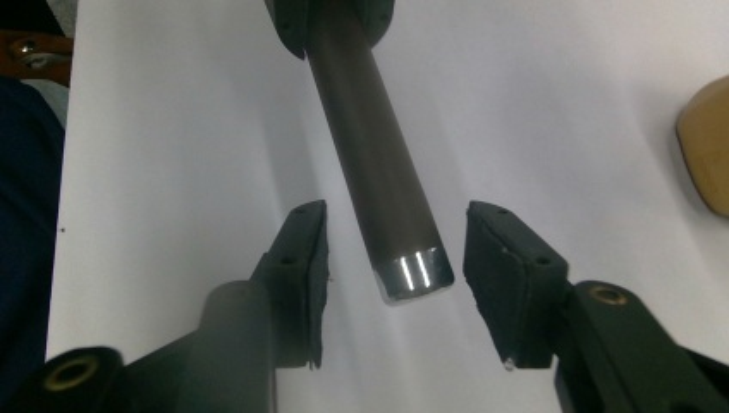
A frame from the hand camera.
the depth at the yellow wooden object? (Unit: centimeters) ~19.3cm
